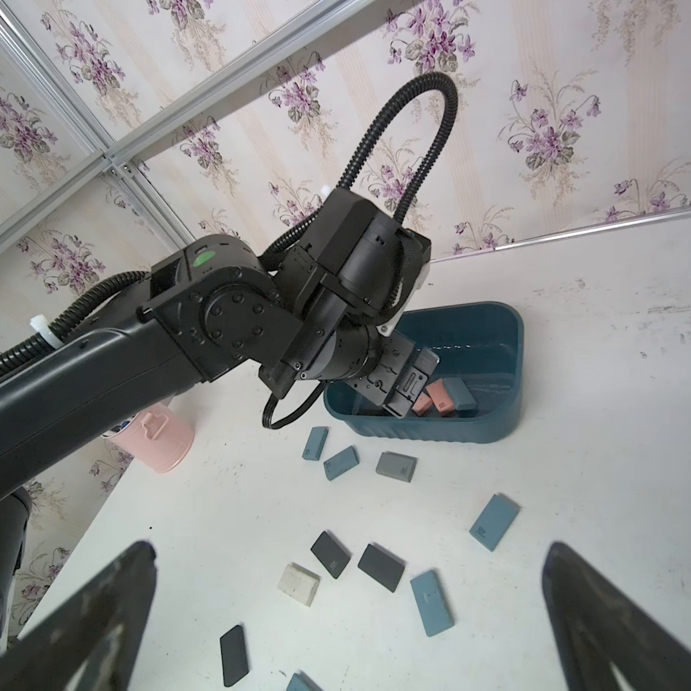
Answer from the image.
### Along the camera's left-right direction, which way would the blue eraser located at <501, 509> have to move to get farther from the dark eraser located at <378, 562>: right or left?
a) right b) left
a

### Should a gripper that must stay clear of the blue-grey eraser located at <344, 459> avoid moving right from the blue eraser located at <501, 509>, as seen by the camera?
a) no b) yes
a

